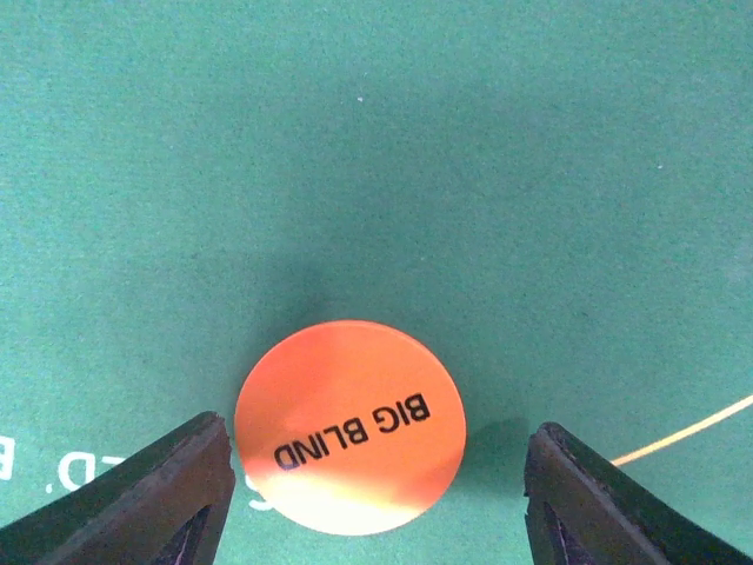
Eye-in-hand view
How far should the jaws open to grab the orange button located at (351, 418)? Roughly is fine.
5cm
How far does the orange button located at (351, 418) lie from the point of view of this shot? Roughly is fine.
10cm
